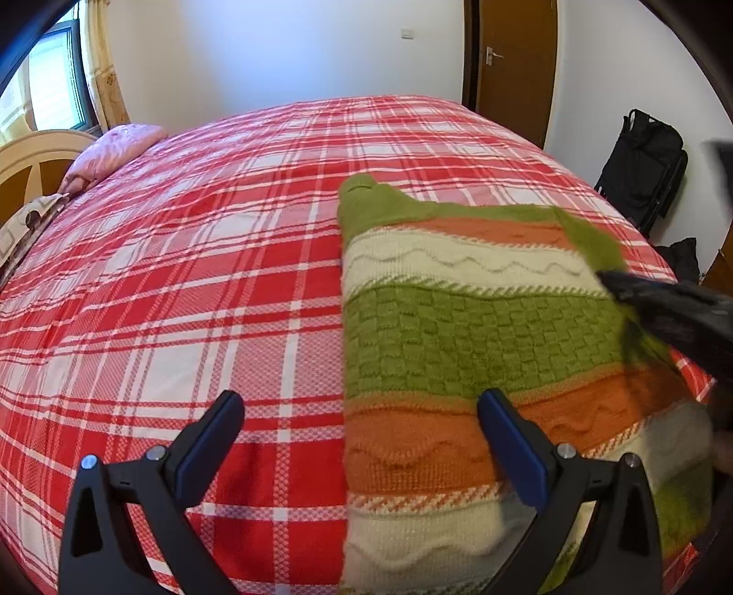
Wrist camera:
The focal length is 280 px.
Tell me the distance between the camera and the point at (415, 293). Give it in centimeters.
Answer:
approx. 12.4 centimetres
From this vantage point, how far off is the small knitted sweater at (458, 330), in centimeters?
Answer:
approx. 11.7 centimetres
Next: the point at (144, 204) or the point at (524, 374), which is closer to the camera?
Answer:
the point at (524, 374)
Point to the red plaid bed cover.
Answer:
(206, 275)
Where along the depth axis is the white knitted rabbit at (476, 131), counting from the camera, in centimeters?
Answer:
not in the image
